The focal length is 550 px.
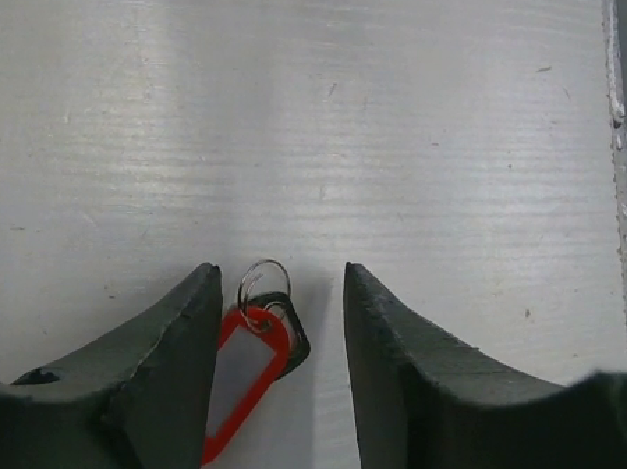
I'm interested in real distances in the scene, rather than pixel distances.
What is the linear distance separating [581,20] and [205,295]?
0.168m

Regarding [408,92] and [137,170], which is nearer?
[137,170]

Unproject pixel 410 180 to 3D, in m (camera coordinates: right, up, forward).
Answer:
(0.030, 0.017, 0.172)

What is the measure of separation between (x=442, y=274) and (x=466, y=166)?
1.42 inches

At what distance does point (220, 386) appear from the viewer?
152 millimetres

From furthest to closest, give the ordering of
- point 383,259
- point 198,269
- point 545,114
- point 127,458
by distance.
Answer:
1. point 545,114
2. point 383,259
3. point 198,269
4. point 127,458

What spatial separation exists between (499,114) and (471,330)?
0.235 ft

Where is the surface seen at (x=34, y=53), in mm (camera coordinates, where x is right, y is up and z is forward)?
(-75, 48, 139)

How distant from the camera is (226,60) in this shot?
155 mm

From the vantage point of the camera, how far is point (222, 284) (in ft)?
0.504

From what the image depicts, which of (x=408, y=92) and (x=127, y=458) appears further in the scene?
(x=408, y=92)

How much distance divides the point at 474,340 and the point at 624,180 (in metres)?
0.086

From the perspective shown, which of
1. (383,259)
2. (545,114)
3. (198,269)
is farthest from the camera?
(545,114)

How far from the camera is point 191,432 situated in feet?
0.337

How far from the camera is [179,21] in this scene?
15.1 cm

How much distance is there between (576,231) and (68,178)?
0.537ft

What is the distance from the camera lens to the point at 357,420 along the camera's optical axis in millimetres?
122

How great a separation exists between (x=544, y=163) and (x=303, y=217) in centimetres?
8.8

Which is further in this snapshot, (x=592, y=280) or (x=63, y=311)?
(x=592, y=280)

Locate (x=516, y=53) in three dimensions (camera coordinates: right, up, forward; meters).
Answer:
(0.069, 0.062, 0.186)

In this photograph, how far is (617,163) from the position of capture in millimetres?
203

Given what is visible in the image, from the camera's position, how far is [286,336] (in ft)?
0.514

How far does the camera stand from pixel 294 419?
15.9cm
